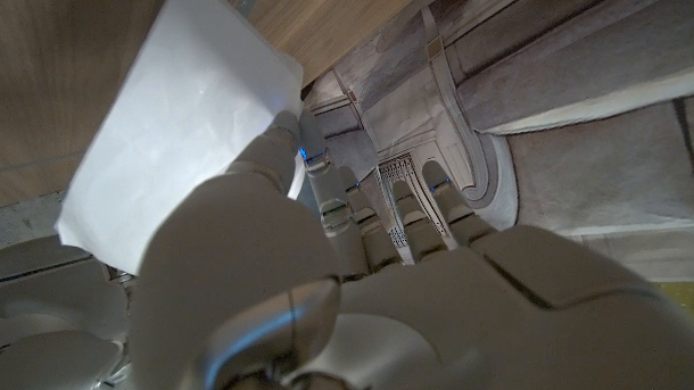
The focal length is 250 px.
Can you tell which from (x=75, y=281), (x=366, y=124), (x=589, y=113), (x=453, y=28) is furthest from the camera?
(x=366, y=124)

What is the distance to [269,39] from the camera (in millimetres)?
309

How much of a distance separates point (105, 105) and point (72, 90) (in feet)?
0.164

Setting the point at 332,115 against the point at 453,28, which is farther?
the point at 332,115

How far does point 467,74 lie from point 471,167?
13.7 cm

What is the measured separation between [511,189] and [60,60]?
0.536 metres

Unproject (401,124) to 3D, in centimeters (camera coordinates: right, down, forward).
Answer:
(9.9, -11.8, 46.9)

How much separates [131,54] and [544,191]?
0.522 metres

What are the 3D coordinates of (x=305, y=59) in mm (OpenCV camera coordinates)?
(-68, -204, 423)

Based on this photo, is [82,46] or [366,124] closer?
[82,46]

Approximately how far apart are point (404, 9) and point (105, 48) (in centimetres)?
37.8

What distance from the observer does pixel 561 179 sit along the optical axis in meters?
0.362

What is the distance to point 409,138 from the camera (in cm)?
46.7

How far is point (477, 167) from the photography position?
0.423 meters

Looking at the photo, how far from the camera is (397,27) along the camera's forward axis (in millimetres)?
431

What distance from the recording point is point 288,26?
305 mm

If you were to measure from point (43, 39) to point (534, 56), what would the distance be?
0.463 meters

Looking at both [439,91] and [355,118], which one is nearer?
[439,91]

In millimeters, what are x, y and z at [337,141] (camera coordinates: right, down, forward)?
(-22, -112, 587)

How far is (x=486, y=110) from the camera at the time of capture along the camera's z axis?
0.372 meters

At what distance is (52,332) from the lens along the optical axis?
14.5 cm

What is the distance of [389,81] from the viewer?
18.29 inches

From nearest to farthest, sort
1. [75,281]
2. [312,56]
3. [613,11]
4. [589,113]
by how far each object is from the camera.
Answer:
[75,281] → [613,11] → [589,113] → [312,56]
